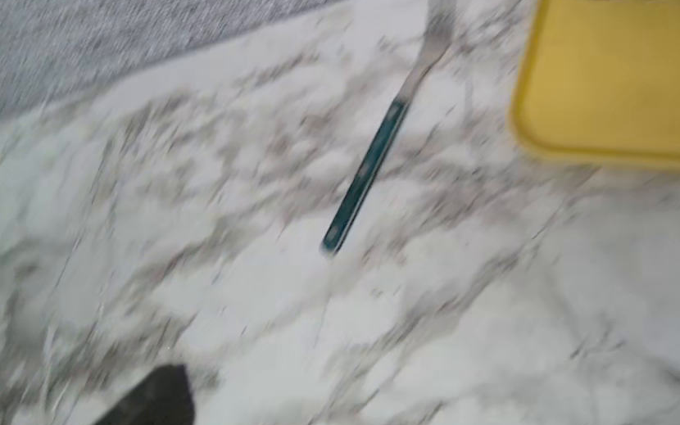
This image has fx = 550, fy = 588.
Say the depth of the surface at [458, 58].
40.6 cm
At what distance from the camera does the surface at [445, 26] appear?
42.8 cm
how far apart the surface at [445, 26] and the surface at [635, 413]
29.0 cm
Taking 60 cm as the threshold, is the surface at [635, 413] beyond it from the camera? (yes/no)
no
